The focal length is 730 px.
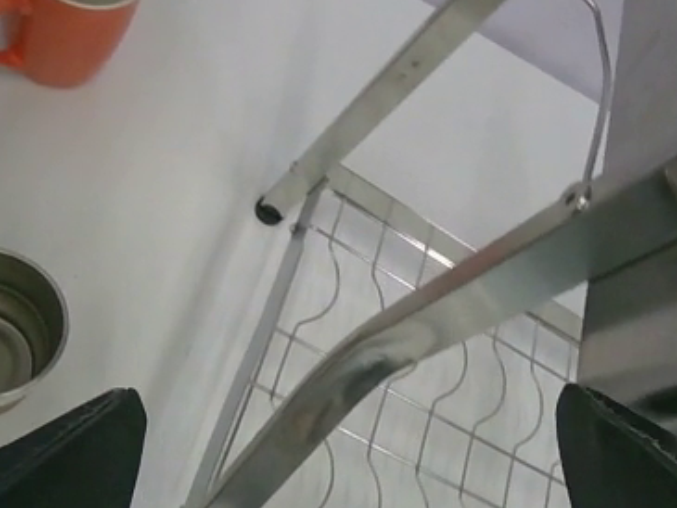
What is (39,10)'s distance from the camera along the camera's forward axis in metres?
0.427

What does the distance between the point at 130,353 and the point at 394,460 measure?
204 millimetres

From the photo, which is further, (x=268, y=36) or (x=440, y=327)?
(x=268, y=36)

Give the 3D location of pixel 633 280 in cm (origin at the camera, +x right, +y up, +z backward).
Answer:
(6.4, -0.6, -15.7)

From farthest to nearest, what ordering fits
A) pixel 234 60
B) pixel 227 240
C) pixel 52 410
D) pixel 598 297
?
pixel 234 60 > pixel 227 240 > pixel 52 410 > pixel 598 297

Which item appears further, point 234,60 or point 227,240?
point 234,60

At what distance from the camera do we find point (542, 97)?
77.7cm

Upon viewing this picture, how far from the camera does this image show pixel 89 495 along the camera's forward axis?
0.388 ft

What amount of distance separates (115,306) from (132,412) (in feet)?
1.119

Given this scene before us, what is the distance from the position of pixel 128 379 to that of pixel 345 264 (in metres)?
0.192

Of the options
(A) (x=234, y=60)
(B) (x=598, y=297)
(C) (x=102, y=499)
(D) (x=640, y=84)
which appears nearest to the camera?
(C) (x=102, y=499)

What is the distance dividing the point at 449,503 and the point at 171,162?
325 mm

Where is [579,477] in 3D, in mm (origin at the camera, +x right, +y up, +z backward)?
(45, -42, -133)

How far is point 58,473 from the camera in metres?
0.106

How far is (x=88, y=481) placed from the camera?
117mm

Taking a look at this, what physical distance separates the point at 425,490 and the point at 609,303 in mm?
399

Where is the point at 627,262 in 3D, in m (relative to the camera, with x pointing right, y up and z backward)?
(0.064, -0.002, -0.159)

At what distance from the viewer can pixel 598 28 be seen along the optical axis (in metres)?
0.741

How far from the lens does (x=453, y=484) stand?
1.735 ft

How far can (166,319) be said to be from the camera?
482 mm

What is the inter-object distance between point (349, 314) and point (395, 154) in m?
0.166

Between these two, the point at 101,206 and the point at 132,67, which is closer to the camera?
the point at 101,206

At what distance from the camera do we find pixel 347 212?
56.8 cm
